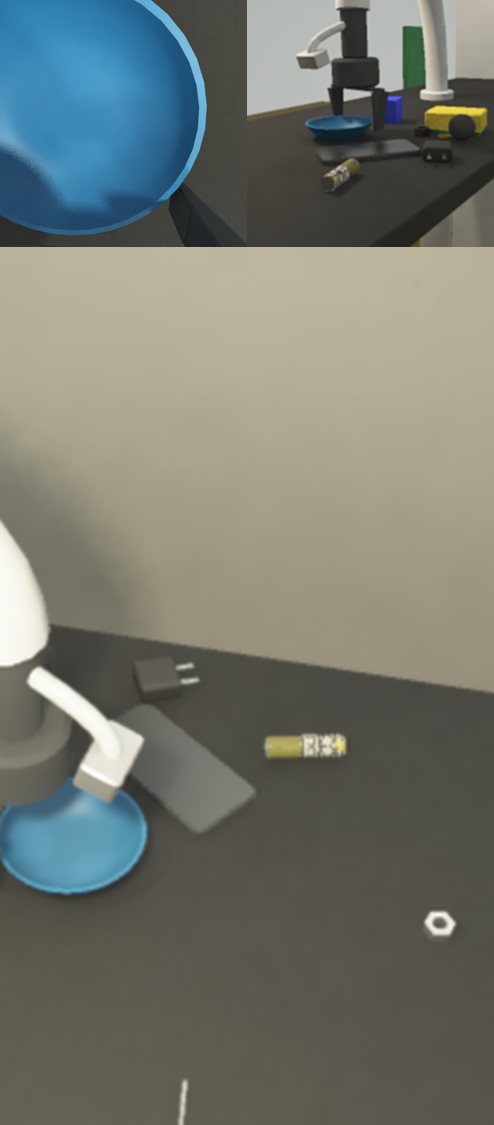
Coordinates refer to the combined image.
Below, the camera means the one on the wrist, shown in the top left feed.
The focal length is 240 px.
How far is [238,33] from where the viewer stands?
0.12 meters

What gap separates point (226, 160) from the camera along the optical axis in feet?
0.46

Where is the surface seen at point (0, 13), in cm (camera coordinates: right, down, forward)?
(-4.7, -4.2, 8.6)

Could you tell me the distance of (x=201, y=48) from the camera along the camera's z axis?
11.8 centimetres

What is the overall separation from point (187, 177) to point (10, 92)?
0.352ft

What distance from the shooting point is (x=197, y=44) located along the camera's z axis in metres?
0.12

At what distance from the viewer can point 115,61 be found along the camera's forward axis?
0.11m

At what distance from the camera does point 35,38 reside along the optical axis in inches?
3.99

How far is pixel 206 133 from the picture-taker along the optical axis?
0.13 meters

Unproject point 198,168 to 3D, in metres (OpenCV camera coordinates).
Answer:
(0.042, 0.026, 0.139)

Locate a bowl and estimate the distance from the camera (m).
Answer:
(68, 103), 0.116 m

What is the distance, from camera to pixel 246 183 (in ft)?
0.48
